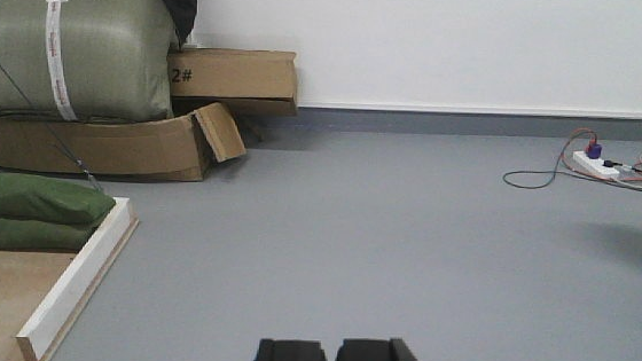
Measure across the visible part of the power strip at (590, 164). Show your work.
Physical size ≈ 19.0 cm
Endpoints: (574, 157), (618, 176)
Size in the image = √((618 - 574)² + (176 - 157)²) = 48 px
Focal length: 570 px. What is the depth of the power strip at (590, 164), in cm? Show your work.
Distance = focal length · physical size / size in the image = 570 · 19.0 / 48 = 225.6 cm
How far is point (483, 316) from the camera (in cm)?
152.3
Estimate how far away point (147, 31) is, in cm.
201.6
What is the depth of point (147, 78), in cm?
198.8
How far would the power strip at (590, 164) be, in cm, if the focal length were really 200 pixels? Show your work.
Distance = focal length · physical size / size in the image = 200 · 19.0 / 48 = 79.2 cm
